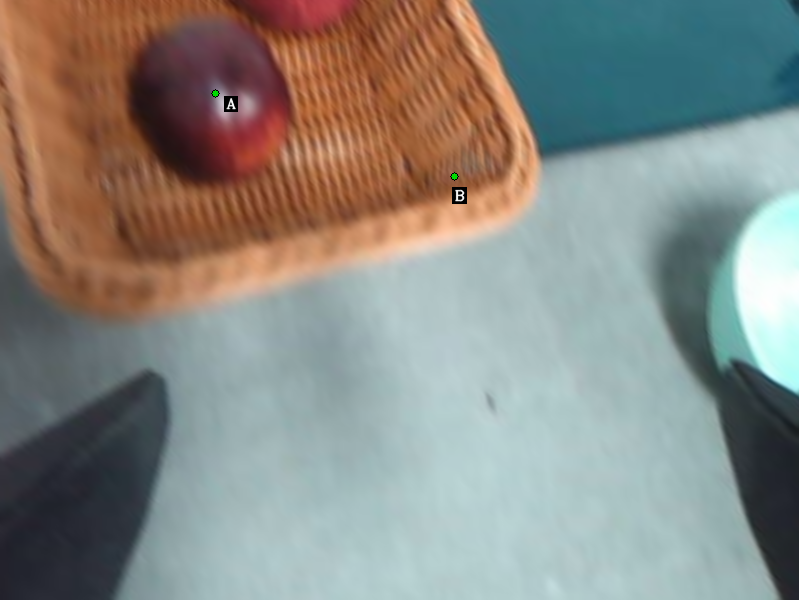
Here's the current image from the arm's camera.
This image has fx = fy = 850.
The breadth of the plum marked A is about 0.056 m.
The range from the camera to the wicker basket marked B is 0.368 m.
